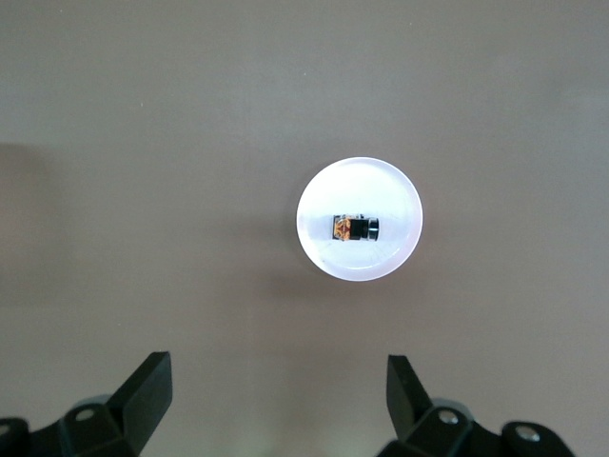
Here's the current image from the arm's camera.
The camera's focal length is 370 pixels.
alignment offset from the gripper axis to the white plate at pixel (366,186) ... 4 inches right / 3 inches up
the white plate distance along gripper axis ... 16 inches
